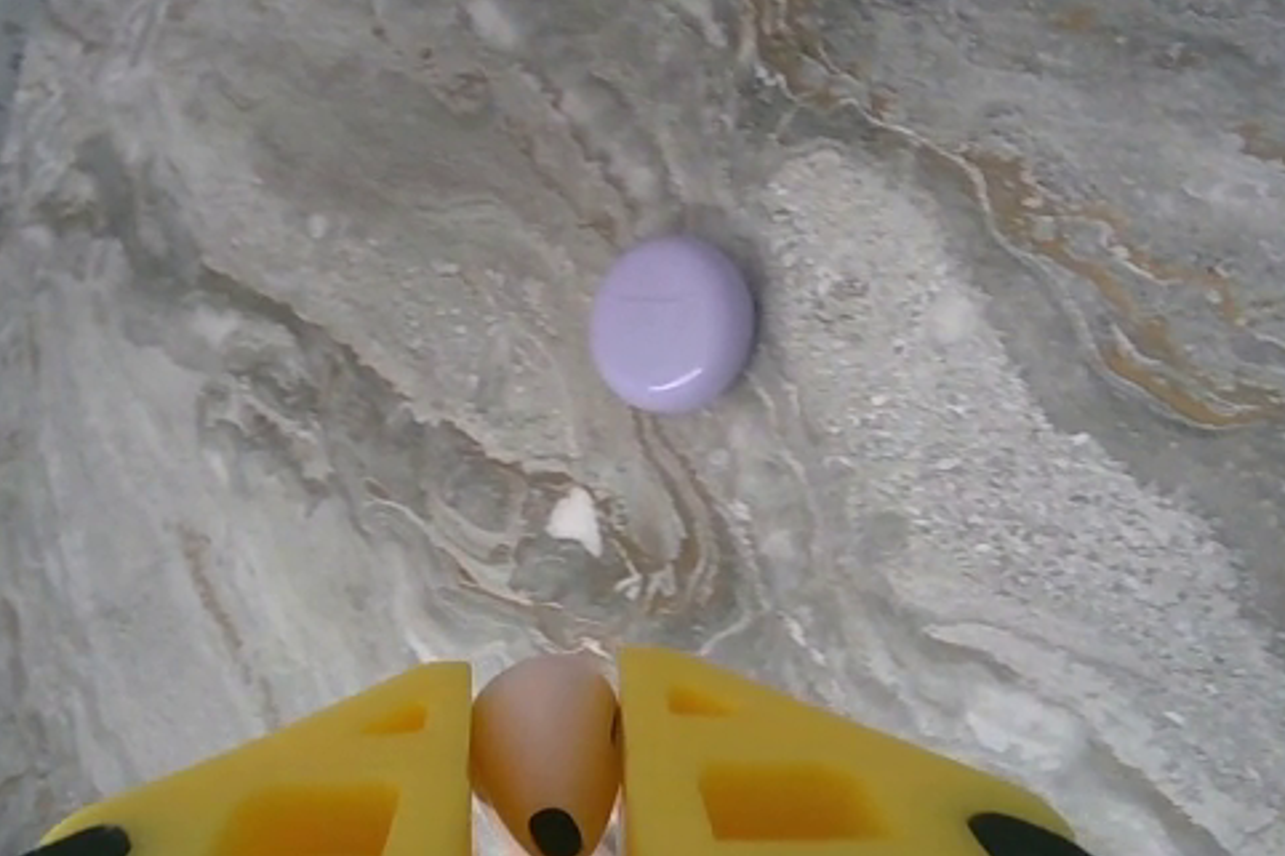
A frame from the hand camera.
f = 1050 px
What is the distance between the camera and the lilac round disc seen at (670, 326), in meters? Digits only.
0.280
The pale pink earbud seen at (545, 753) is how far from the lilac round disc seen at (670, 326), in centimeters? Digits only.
20.6
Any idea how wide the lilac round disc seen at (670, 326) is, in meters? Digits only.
0.047
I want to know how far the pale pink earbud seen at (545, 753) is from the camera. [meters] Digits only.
0.079
